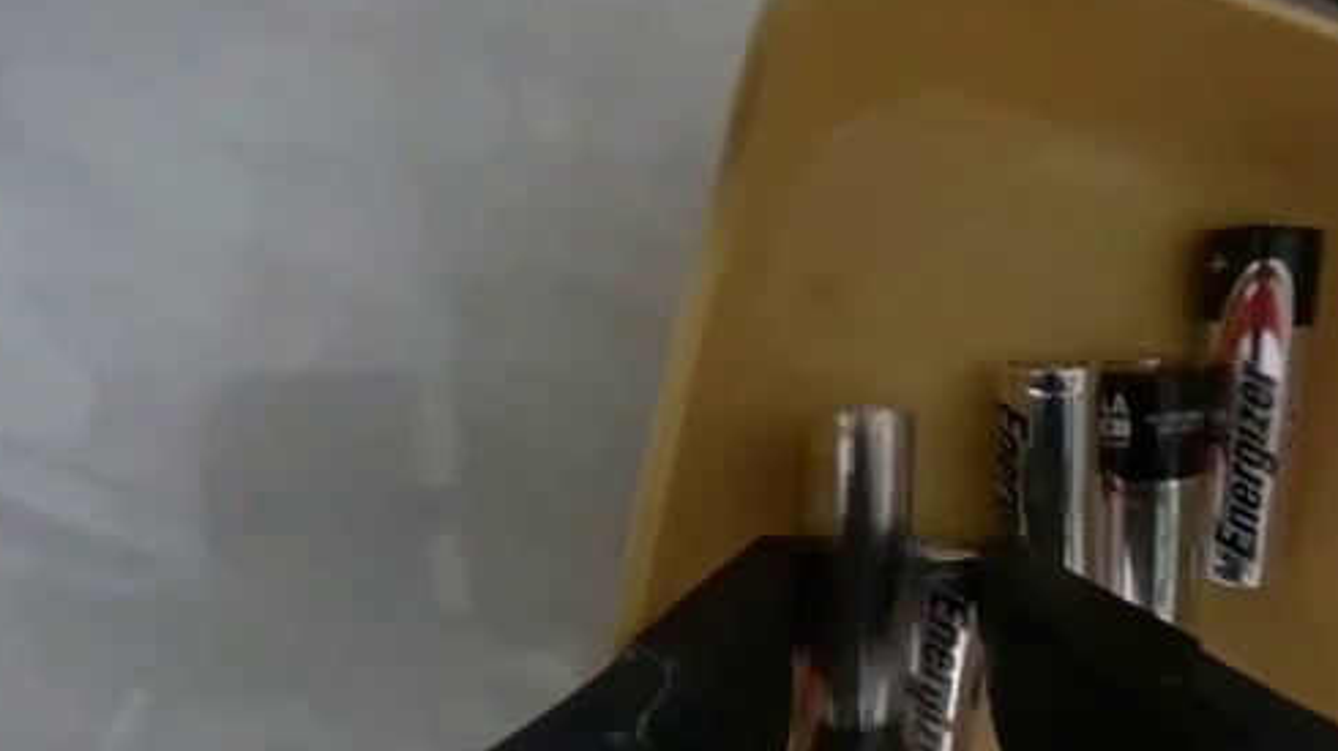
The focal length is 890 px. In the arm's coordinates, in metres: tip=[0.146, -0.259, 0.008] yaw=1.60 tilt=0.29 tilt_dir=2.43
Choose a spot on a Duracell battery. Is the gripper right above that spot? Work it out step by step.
Duracell battery: at (858, 460)
Going straight down, the gripper lands at: (881, 571)
Error right in the picture: about -0.007 m
Error up in the picture: about 0.016 m
Picture right, in the arm's axes = (cos(yaw), sin(yaw)) = (cos(1.60), sin(1.60)) = (-0.029, 1.000)
Picture up, in the arm's axes = (-sin(yaw), cos(yaw)) = (-1.000, -0.029)
Move = error right * picture right + error up * picture up = -0.007 * (-0.029, 1.000) + 0.016 * (-1.000, -0.029) = (-0.016, -0.007) m
Goal = tip + move = (0.146, -0.259) + (-0.016, -0.007) = (0.130, -0.266) m
Length of the move = sqrt((-0.016)^2 + (-0.007)^2) = 0.017 m
Lined up (within 0.02 m)? 0.017 < 0.02, so yes
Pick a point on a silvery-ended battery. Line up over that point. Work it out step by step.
Silvery-ended battery: at (1260, 260)
Going straight down, the gripper lands at: (881, 571)
Error right in the picture: about 0.050 m
Error up in the picture: about 0.039 m
Picture right, in the arm's axes = (cos(yaw), sin(yaw)) = (cos(1.60), sin(1.60)) = (-0.029, 1.000)
Picture up, in the arm's axes = (-sin(yaw), cos(yaw)) = (-1.000, -0.029)
Move = error right * picture right + error up * picture up = 0.050 * (-0.029, 1.000) + 0.039 * (-1.000, -0.029) = (-0.040, 0.049) m
Goal = tip + move = (0.146, -0.259) + (-0.040, 0.049) = (0.106, -0.210) m
Length of the move = sqrt((-0.040)^2 + 0.049^2) = 0.063 m
Lined up before moving (within 0.02 m)? 0.063 >= 0.02, so no
